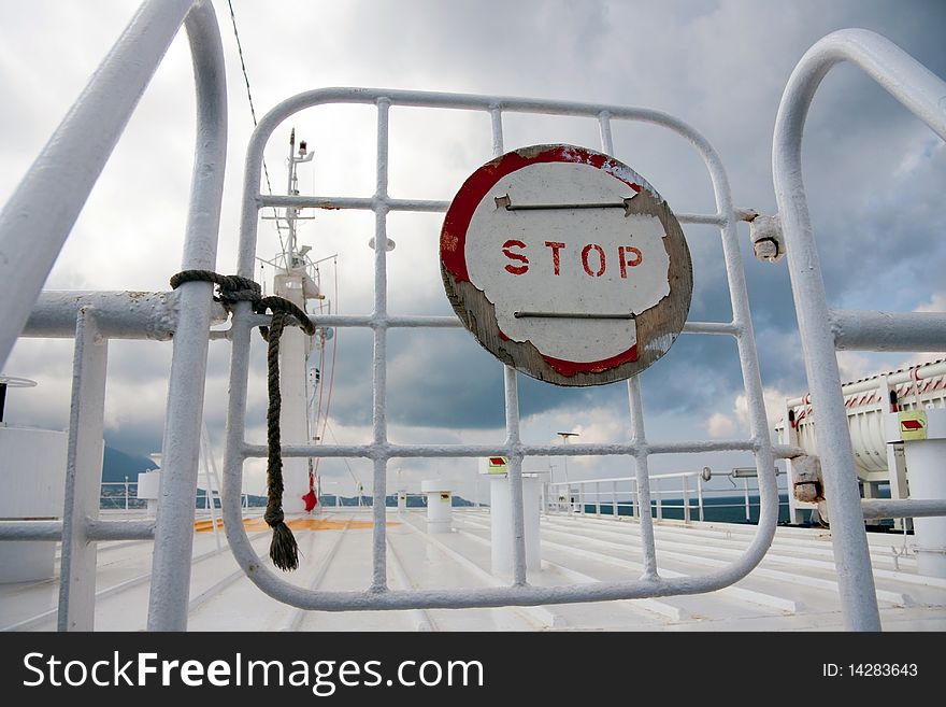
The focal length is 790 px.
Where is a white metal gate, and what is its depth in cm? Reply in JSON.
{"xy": [512, 394], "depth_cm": 122.0}
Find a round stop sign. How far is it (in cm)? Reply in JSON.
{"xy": [567, 266], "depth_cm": 125.5}
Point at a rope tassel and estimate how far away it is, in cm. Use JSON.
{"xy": [272, 339], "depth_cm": 115.8}
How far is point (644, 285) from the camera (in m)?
1.276
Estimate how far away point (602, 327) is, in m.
1.251
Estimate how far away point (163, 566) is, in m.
1.005
